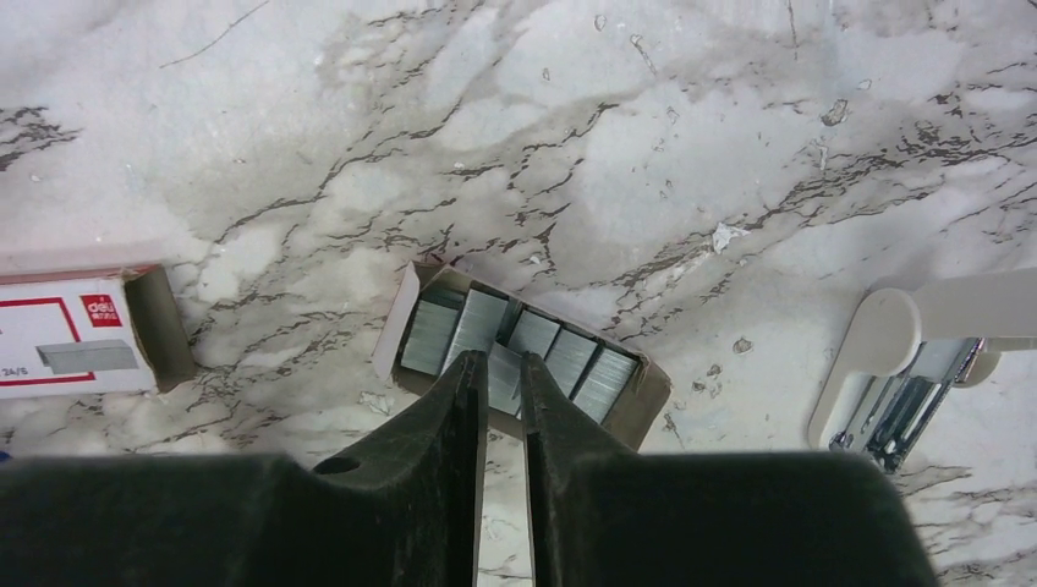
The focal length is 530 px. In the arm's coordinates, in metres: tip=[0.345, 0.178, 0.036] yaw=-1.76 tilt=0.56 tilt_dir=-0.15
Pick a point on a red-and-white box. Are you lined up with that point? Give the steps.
Red-and-white box: pixel (92, 329)
Going straight down, the gripper lands at: (505, 345)
Gap right in the picture ≈ -0.120 m
Gap up in the picture ≈ 0.009 m
Picture right, in the arm's axes = (cos(yaw), sin(yaw)) = (cos(-1.76), sin(-1.76)) = (-0.188, -0.982)
Picture up, in the arm's axes = (-sin(yaw), cos(yaw)) = (0.982, -0.188)
Move = gap right * picture right + gap up * picture up = -0.120 * (-0.188, -0.982) + 0.009 * (0.982, -0.188) = (0.031, 0.116) m
Goal = tip + move = (0.345, 0.178) + (0.031, 0.116) = (0.376, 0.294) m
Length of the move = sqrt(0.031^2 + 0.116^2) = 0.120 m
Lined up (within 0.02 m)? 0.120 >= 0.02, so no
